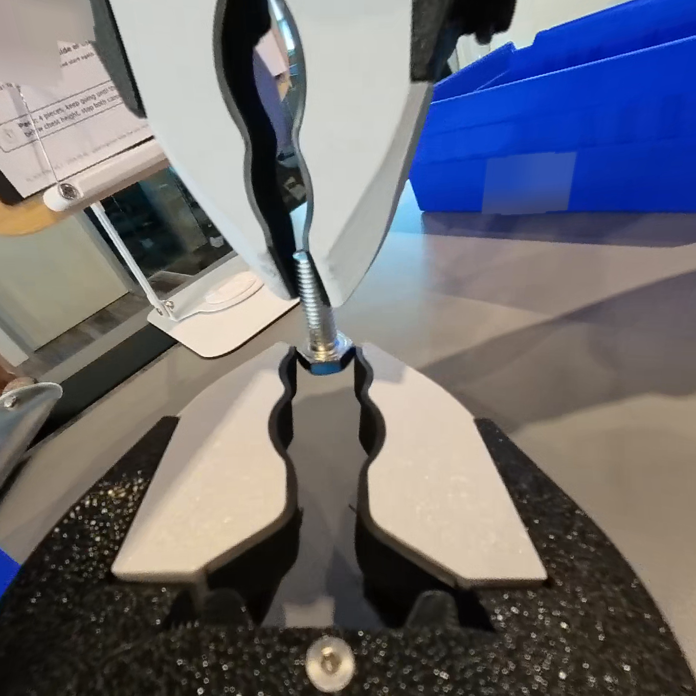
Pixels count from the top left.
(1) depth from camera for the spot at pixel (439, 266)
Answer in cm. Answer in JSON.
Solution: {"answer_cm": 36.1}
(2) depth from camera for the spot at pixel (217, 338)
Answer in cm. Answer in JSON.
Solution: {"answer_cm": 38.6}
(3) depth from camera for the spot at pixel (482, 363)
Answer in cm. Answer in JSON.
Solution: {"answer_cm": 24.6}
